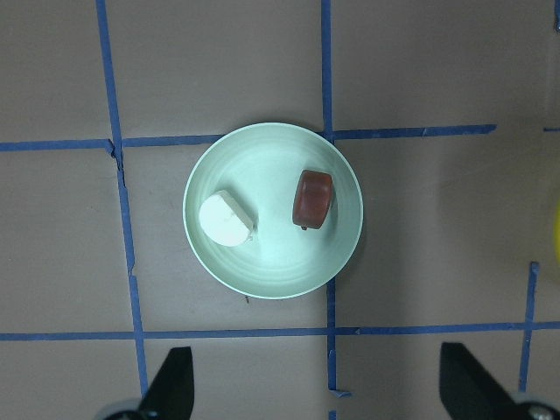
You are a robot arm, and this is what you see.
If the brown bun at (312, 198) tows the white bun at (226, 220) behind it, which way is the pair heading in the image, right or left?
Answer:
right
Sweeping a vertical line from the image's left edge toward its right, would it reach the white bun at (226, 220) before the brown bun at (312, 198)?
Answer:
yes
